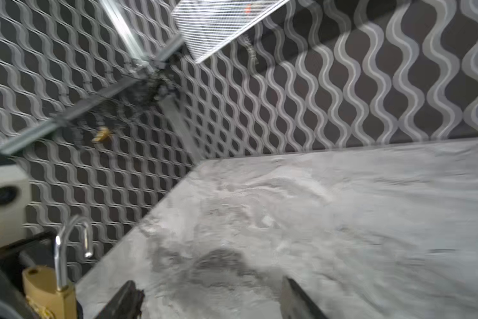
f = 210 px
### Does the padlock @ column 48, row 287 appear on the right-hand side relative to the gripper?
No

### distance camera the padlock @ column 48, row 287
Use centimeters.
15.2

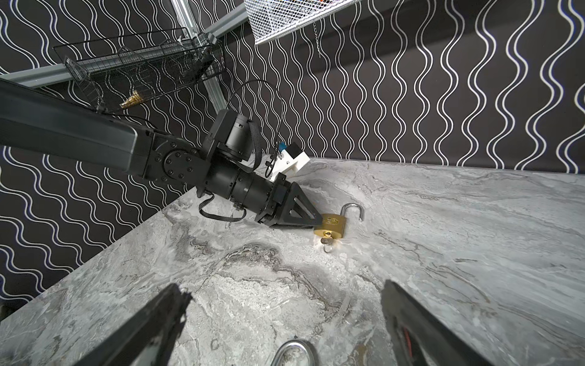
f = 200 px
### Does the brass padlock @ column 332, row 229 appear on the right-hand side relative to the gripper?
Yes

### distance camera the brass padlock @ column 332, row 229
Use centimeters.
34.4

